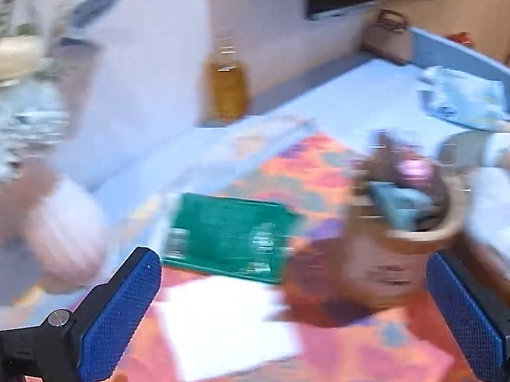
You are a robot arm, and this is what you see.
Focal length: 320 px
Query: To get to the white vase in this view, which way must the yellow bottle slide, left or right?
Result: Left
Query: which direction in depth does the white vase travel to get to the yellow bottle: farther from the camera or closer to it?
Result: Farther
Query: If the robot picked up the yellow bottle, which way would it have to carry it in the image to reach the white vase, down or up?
Result: Down
Query: If the gripper fingers can only open to 1.3 in, is the yellow bottle narrow enough to fit between them? Return a boolean.
Result: False
